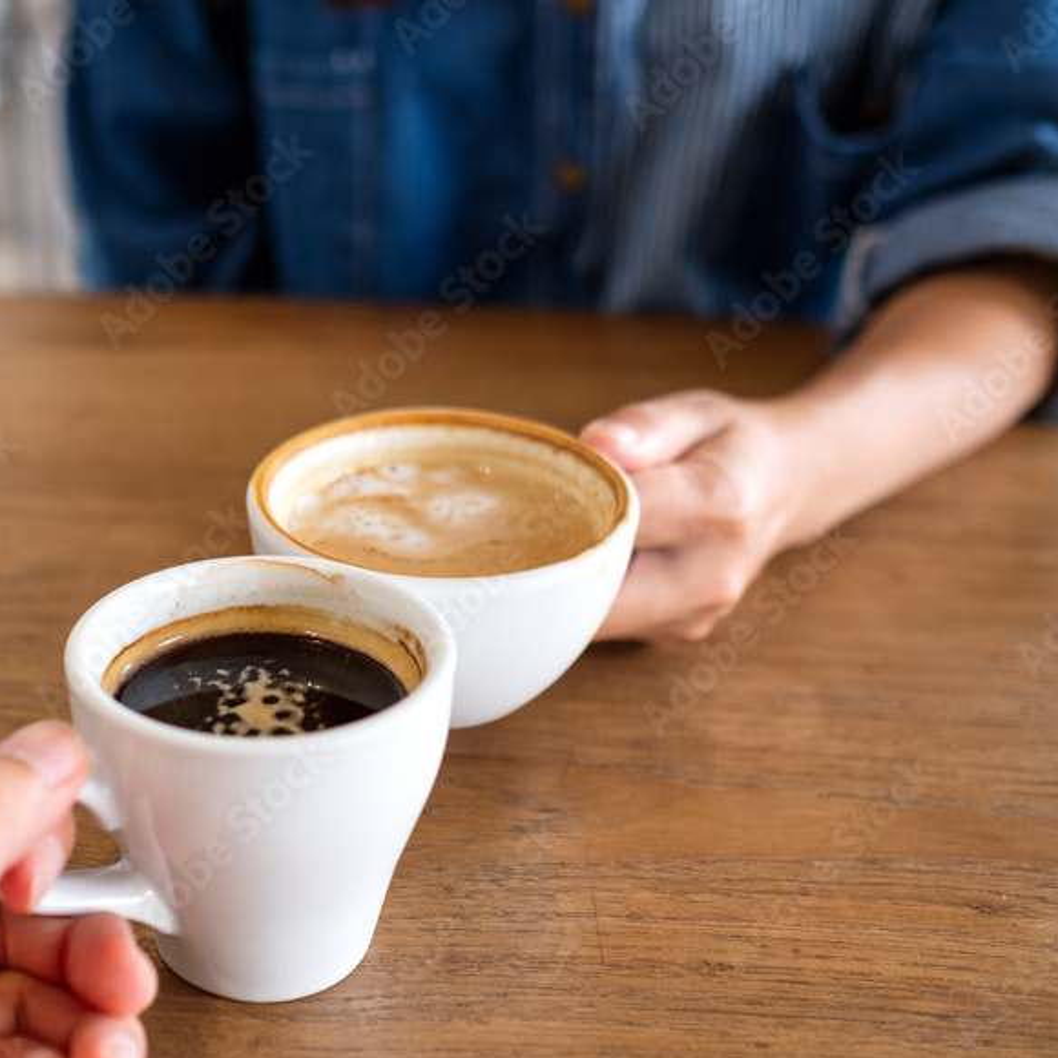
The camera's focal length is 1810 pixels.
* **the cup rim at (250, 745)/the latte with foam at (442, 497) closer to camera:** the cup rim
* **sensor-to-white coffee cup at (256, 805) distance:** 33 centimetres
* **the black coffee at (261, 684) distance from lens:** 37 centimetres
* **the spot at (108, 451) distance from viewpoint:** 61 centimetres
* **further back: the spot at (316, 973) or the spot at (1029, 500):** the spot at (1029, 500)
* **distance camera to the spot at (1057, 301):** 63 centimetres
* **3D distance between the cup rim at (250, 745) and the latte with foam at (442, 497):** 15 centimetres
